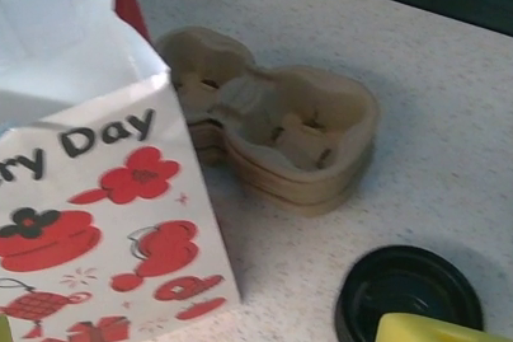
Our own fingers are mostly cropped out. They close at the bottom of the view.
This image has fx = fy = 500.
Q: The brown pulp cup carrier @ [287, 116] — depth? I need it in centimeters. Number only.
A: 42.9
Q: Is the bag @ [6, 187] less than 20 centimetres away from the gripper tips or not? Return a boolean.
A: true
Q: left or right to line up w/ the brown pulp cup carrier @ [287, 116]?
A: right
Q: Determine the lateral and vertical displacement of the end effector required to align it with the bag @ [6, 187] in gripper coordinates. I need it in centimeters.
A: 8.2 left; 3.9 down
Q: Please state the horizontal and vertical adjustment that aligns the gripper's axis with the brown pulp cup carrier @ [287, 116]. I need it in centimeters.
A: 8.5 right; 8.9 down
